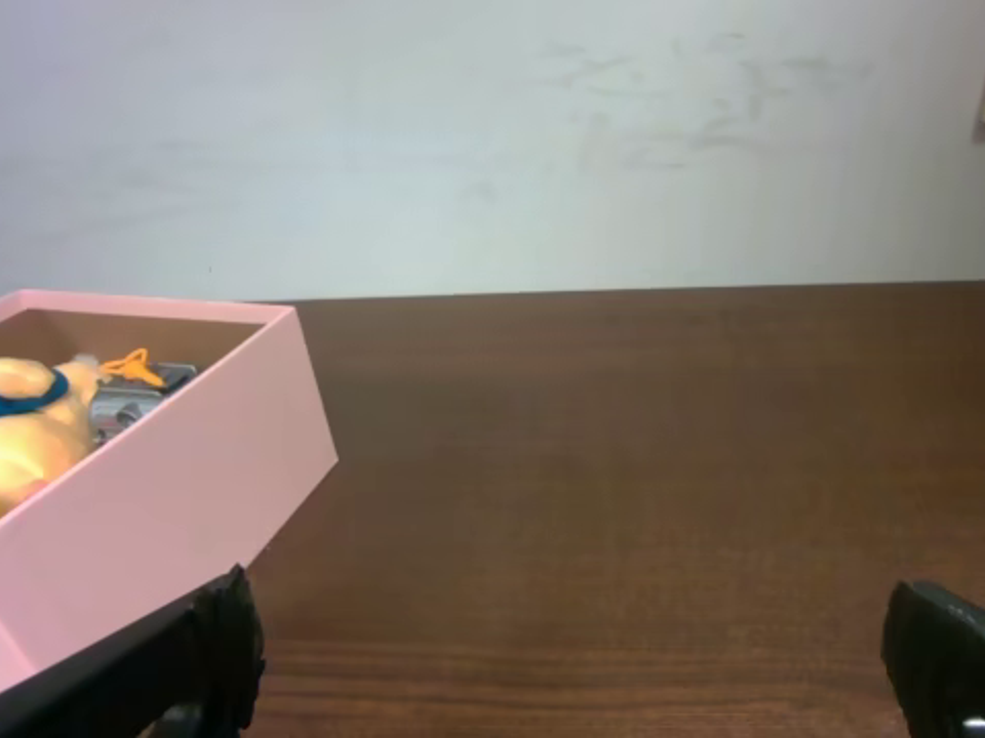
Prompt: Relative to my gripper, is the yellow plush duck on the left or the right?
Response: Left.

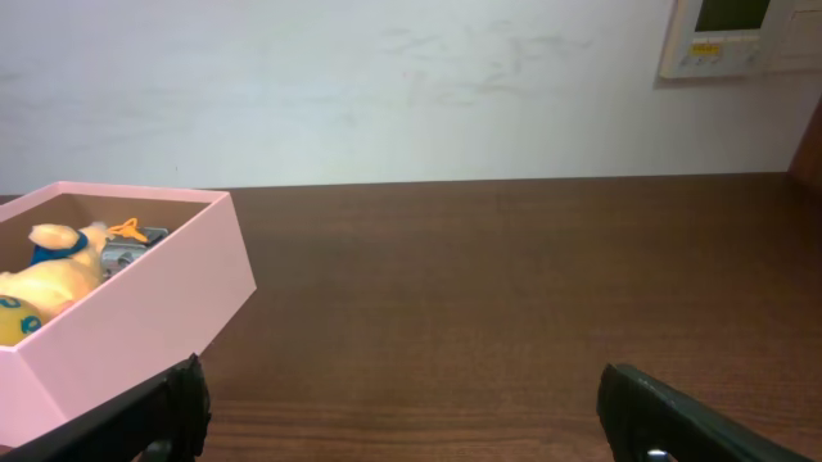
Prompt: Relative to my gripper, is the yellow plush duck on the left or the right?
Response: Left.

